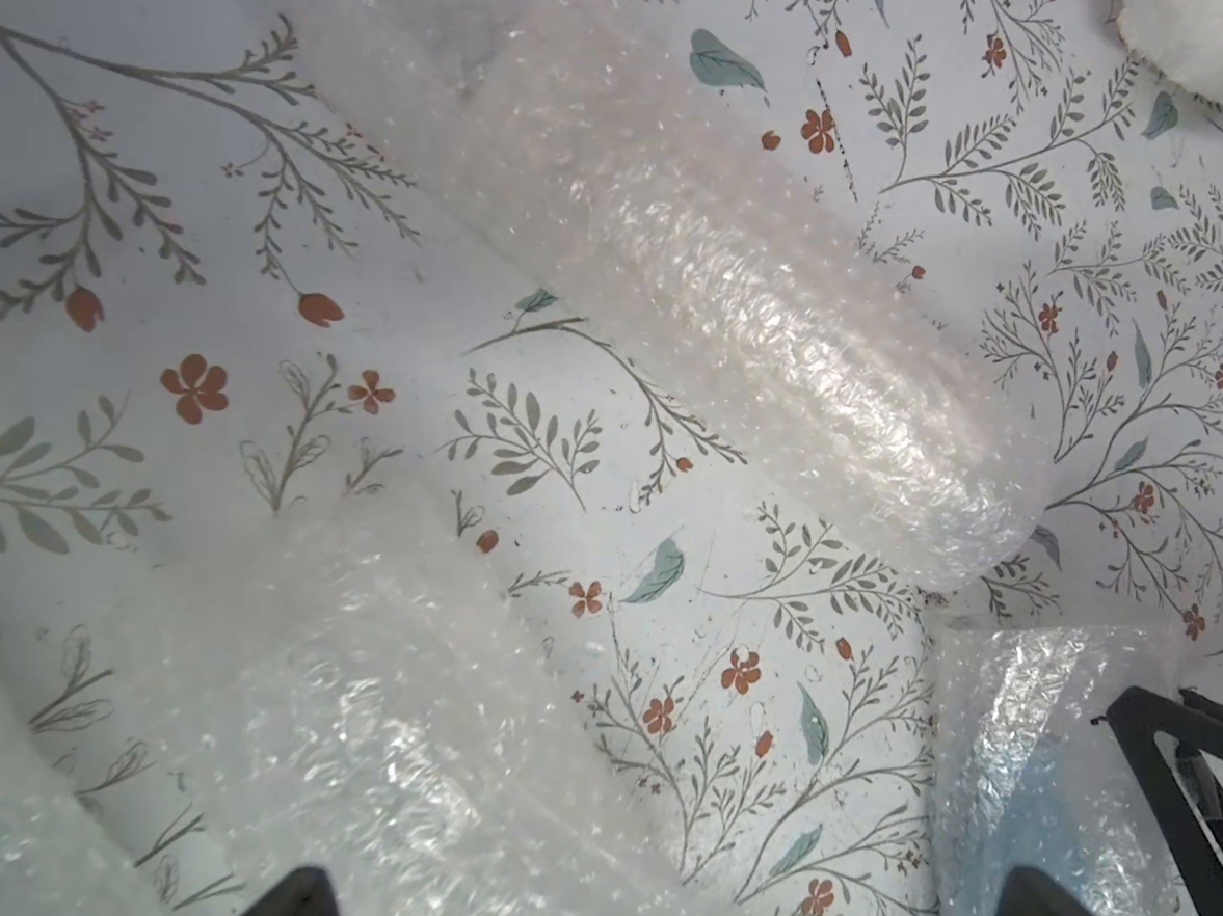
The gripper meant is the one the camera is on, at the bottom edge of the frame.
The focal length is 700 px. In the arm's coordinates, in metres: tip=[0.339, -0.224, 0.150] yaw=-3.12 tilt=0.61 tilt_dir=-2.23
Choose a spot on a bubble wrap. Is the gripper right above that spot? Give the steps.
Bubble wrap: at (471, 49)
Going straight down, the gripper lands at: (545, 734)
Gap right in the picture ≈ -0.015 m
Gap up in the picture ≈ 0.155 m
Picture right, in the arm's axes = (cos(yaw), sin(yaw)) = (cos(-3.12), sin(-3.12)) = (-1.000, -0.022)
Picture up, in the arm's axes = (-sin(yaw), cos(yaw)) = (0.022, -1.000)
Move = gap right * picture right + gap up * picture up = -0.015 * (-1.000, -0.022) + 0.155 * (0.022, -1.000) = (0.018, -0.155) m
New position = tip + move = (0.339, -0.224) + (0.018, -0.155) = (0.357, -0.379) m
Length of the move = sqrt(0.018^2 + (-0.155)^2) = 0.156 m
Lined up (within 0.02 m)? 0.156 >= 0.02, so no
